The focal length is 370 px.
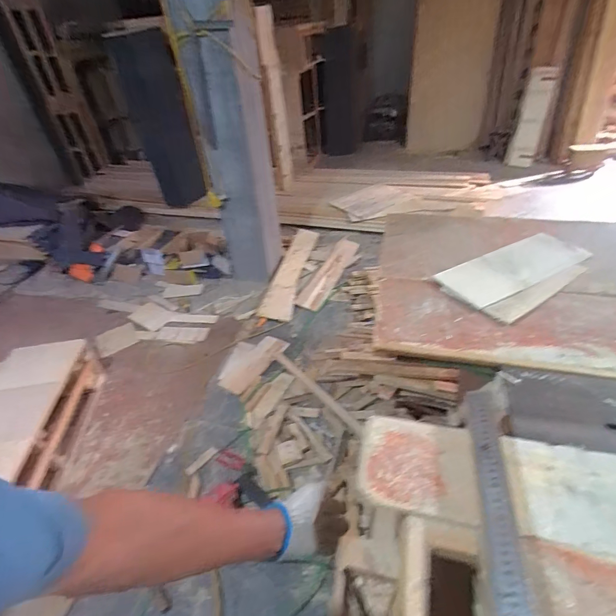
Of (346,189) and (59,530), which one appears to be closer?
(59,530)

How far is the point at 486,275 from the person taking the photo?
2.844 ft

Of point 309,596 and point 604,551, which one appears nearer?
point 604,551

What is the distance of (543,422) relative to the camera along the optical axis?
599 mm

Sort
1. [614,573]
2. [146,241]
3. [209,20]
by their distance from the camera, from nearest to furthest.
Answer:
[614,573]
[209,20]
[146,241]

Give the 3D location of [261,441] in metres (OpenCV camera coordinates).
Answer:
(-0.189, 0.540, 1.482)

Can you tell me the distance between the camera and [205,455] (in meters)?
1.460

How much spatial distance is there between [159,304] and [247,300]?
0.576 meters

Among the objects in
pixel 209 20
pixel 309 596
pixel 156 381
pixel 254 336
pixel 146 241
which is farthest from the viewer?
pixel 146 241

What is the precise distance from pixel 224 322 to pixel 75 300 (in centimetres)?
111.9

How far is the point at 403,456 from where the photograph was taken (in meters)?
0.572

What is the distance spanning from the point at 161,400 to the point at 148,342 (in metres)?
0.429

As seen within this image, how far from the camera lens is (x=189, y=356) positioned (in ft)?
6.129

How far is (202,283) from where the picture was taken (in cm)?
236.9

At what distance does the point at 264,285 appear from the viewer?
7.528ft

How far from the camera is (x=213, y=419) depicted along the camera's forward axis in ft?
5.179

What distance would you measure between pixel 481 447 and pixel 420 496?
112 millimetres

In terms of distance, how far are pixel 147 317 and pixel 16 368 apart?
72.2cm

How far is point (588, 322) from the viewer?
743 mm

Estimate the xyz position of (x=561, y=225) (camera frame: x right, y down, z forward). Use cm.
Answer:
(70.1, -22.9, 101.2)

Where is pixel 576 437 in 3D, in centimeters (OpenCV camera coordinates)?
(42.2, 20.4, 57.6)

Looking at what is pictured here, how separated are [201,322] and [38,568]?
6.079 ft

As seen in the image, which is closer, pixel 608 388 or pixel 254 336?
pixel 608 388
